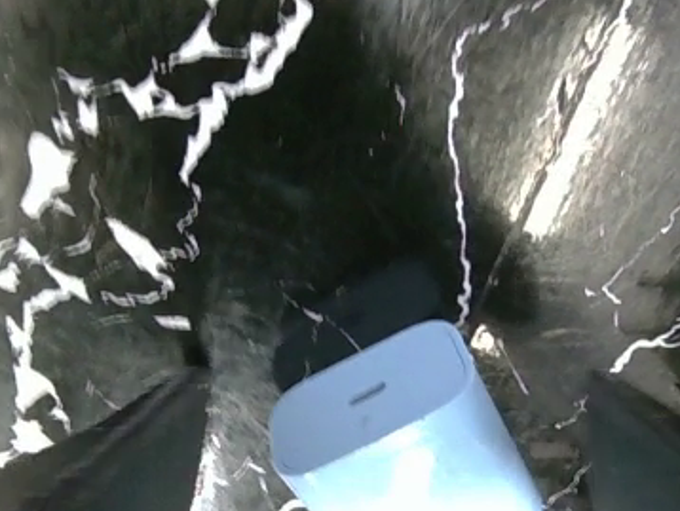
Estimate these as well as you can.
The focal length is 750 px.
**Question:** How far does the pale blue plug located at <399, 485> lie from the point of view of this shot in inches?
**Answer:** Around 5 inches.

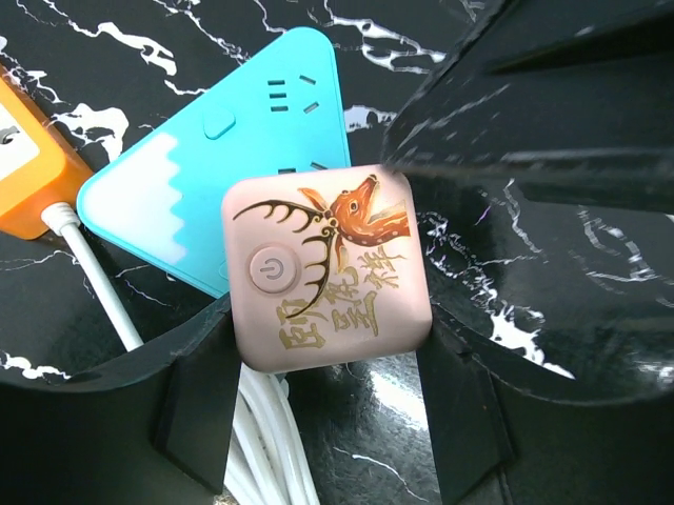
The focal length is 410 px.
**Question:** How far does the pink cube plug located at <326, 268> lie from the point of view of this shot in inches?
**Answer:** Around 5 inches.

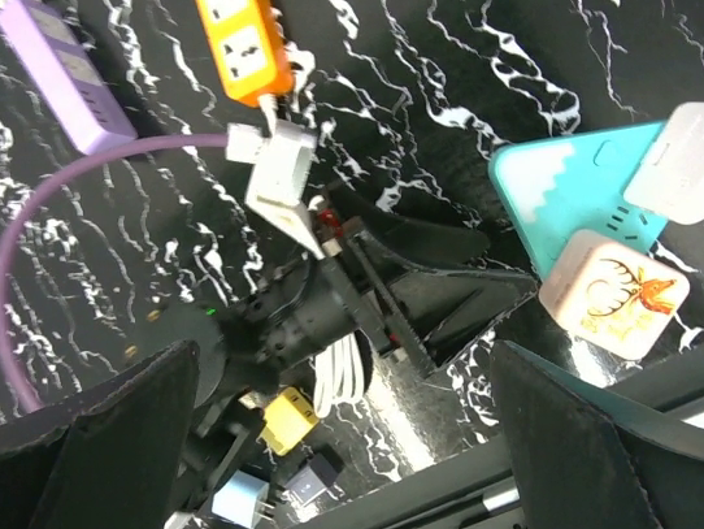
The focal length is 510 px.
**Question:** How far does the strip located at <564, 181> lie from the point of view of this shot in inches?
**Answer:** Around 13 inches.

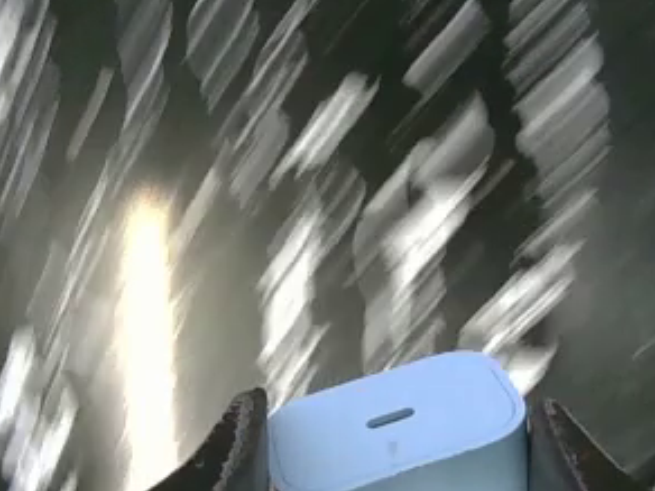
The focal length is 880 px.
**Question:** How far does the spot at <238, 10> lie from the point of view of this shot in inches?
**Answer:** Around 12 inches.

